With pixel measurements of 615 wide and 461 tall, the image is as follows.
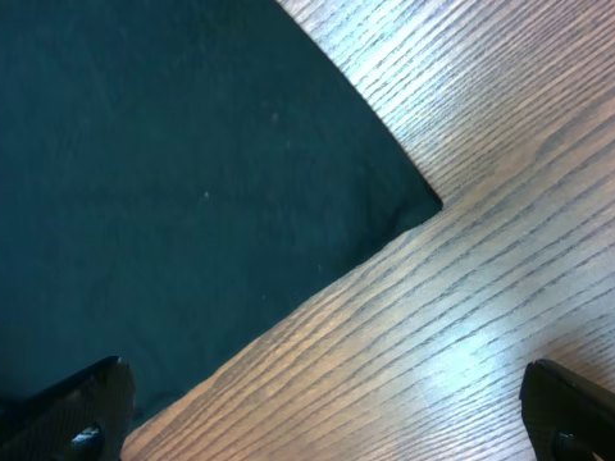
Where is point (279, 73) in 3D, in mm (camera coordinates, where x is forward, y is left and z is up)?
(225, 15, 85)

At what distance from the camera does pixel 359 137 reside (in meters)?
0.222

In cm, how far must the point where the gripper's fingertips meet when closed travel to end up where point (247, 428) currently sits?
23.7

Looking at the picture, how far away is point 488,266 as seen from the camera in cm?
22.1

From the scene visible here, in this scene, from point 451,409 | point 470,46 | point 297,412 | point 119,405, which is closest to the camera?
point 119,405

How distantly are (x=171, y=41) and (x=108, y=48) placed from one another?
43 millimetres

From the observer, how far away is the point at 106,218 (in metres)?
0.284

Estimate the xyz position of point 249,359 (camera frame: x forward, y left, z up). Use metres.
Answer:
(0.284, 0.039, -0.087)

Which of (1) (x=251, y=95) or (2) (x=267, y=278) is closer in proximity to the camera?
(1) (x=251, y=95)

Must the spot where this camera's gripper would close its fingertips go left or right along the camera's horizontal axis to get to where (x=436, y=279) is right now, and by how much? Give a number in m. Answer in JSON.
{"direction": "right", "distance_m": 0.069}

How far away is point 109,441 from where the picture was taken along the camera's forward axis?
8.7 cm

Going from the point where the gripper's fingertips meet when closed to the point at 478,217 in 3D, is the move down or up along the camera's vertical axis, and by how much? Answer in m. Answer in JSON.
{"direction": "up", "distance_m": 0.042}

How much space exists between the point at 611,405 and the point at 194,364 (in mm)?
272

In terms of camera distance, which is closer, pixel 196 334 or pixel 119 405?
pixel 119 405

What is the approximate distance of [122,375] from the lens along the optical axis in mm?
93

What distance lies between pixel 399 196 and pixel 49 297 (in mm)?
270

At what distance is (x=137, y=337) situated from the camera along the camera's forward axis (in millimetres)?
305

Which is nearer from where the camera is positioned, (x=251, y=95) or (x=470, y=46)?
(x=470, y=46)

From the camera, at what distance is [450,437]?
0.257 meters

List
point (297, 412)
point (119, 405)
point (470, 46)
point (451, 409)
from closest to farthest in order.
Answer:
1. point (119, 405)
2. point (470, 46)
3. point (451, 409)
4. point (297, 412)

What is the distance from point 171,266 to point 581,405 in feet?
0.822

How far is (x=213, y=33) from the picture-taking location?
0.230 meters

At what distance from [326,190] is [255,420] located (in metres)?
0.176

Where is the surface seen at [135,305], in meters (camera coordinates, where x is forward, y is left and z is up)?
(0.298, 0.121, -0.053)

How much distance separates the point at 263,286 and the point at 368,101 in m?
0.128

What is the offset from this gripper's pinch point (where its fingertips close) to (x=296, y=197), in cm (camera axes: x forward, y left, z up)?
(14.7, 1.0, 5.3)

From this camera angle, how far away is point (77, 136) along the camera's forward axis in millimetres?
273
